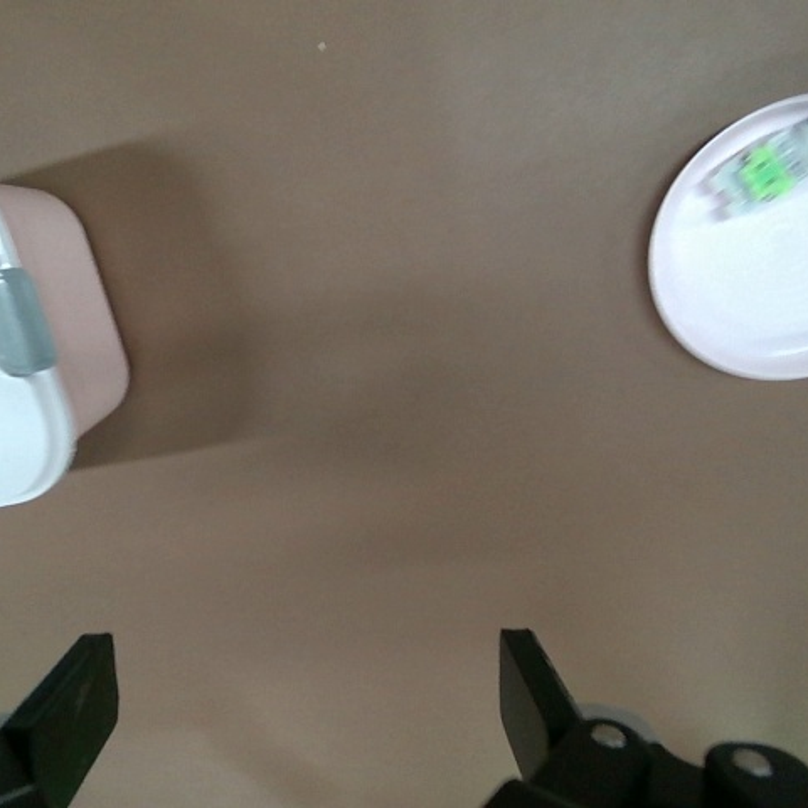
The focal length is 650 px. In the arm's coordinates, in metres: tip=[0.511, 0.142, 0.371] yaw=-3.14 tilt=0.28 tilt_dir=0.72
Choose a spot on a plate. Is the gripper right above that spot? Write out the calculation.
Plate: at (771, 293)
Spot straight below the gripper: (434, 343)
Error right in the picture ≈ 0.236 m
Error up in the picture ≈ 0.045 m
Picture right, in the arm's axes = (cos(yaw), sin(yaw)) = (cos(-3.14), sin(-3.14)) = (-1.000, -0.002)
Picture up, in the arm's axes = (-sin(yaw), cos(yaw)) = (0.002, -1.000)
Move = error right × picture right + error up × picture up = 0.236 × (-1.000, -0.002) + 0.045 × (0.002, -1.000) = (-0.236, -0.045) m
Goal = tip + move = (0.511, 0.142) + (-0.236, -0.045) = (0.275, 0.097) m
Distance to move = √((-0.236)² + (-0.045)²) = 0.240 m
Lined up (within 0.02 m)? 0.240 ≥ 0.02, so no
